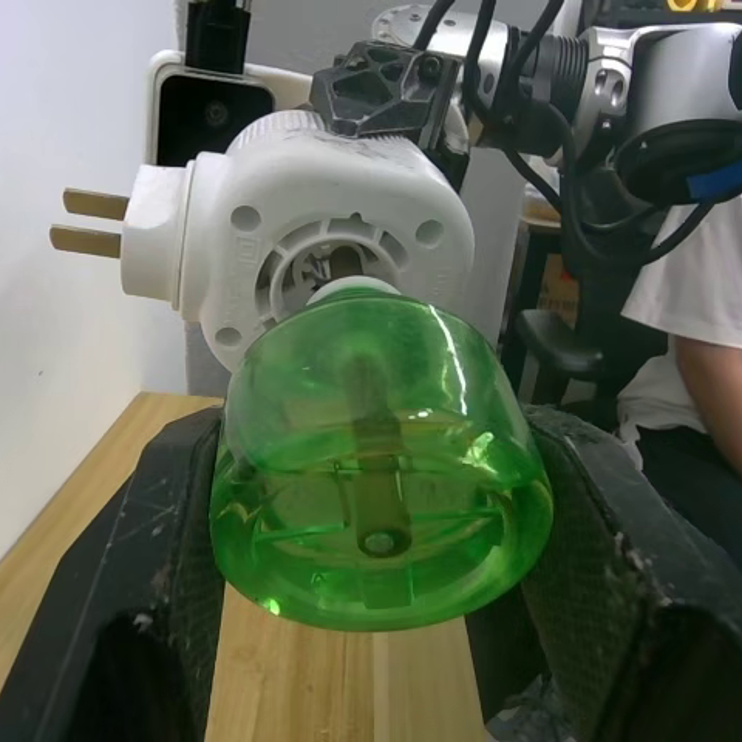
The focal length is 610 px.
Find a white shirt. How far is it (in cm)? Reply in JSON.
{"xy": [731, 289], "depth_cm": 82.3}
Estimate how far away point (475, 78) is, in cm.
26.9
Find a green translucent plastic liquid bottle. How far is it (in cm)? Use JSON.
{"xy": [381, 501], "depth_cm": 6.9}
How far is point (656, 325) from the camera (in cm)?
86.6
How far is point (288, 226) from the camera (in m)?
0.11
